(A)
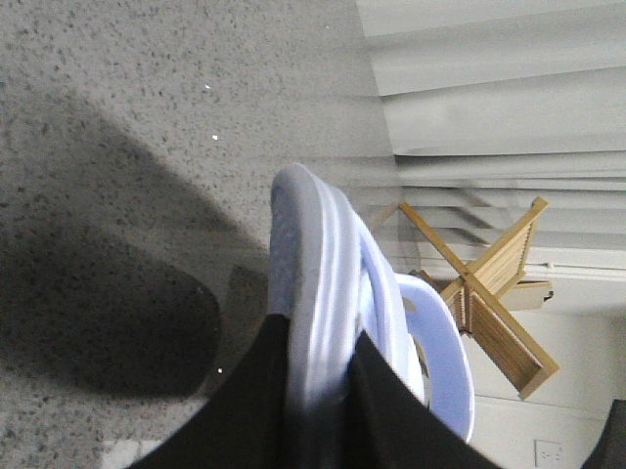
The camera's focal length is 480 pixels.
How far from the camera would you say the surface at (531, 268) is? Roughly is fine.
About 52 in.
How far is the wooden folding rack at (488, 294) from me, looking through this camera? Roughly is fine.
About 35 in.
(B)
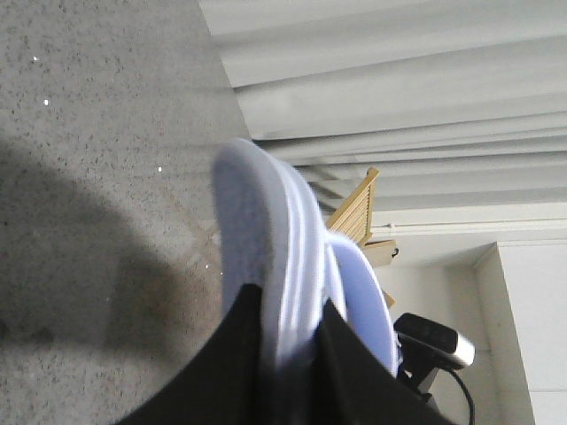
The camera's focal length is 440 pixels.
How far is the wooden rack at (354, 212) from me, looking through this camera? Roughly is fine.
About 42 in.
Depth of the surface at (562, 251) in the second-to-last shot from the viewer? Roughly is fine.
About 47 in.
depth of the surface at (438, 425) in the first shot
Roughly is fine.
About 3 in.
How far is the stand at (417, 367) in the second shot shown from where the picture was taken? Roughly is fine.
About 15 in.
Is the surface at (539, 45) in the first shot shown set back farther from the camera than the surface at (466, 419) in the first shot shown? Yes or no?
Yes.
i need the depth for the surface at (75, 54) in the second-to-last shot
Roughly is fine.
About 7 in.
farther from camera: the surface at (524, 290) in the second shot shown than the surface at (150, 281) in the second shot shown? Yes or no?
Yes.
